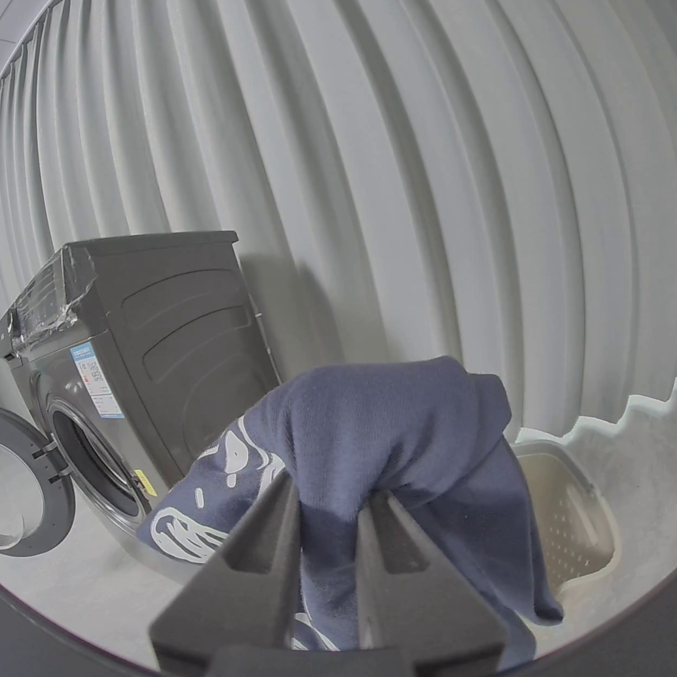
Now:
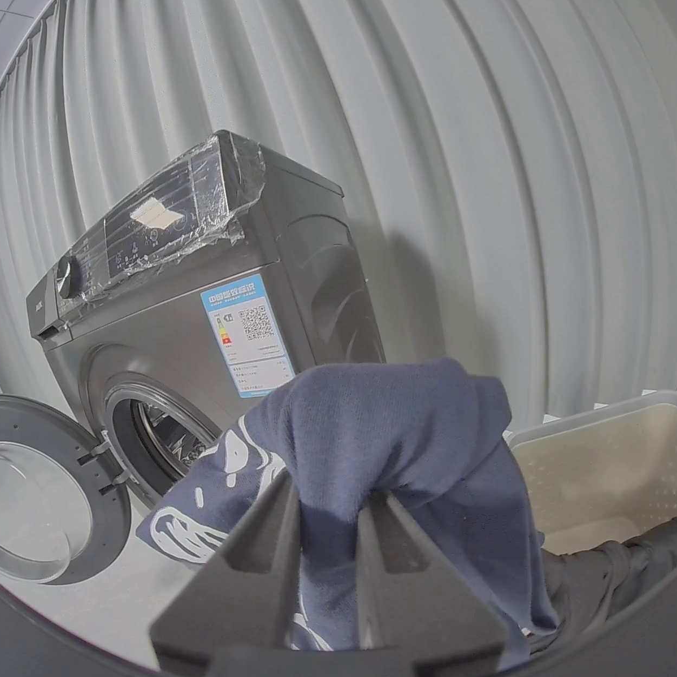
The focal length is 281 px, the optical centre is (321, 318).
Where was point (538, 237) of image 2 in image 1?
[443, 266]
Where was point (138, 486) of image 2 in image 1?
[78, 478]
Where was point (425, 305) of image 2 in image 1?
[329, 332]
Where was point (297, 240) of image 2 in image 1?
[134, 308]
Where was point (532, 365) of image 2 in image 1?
hidden
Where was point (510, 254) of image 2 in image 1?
[410, 285]
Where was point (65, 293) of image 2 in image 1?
[12, 334]
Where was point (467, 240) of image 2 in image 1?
[373, 270]
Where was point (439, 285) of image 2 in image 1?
[338, 315]
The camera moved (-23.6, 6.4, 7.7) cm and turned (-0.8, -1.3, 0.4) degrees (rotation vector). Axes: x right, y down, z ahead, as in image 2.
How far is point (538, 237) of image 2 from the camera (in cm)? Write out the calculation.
In image 1: (443, 266)
Lens distortion: too large to triangulate
Depth ~ 61.2 cm
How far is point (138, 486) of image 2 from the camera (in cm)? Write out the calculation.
In image 1: (78, 478)
Lens distortion: too large to triangulate
Depth ~ 48.6 cm
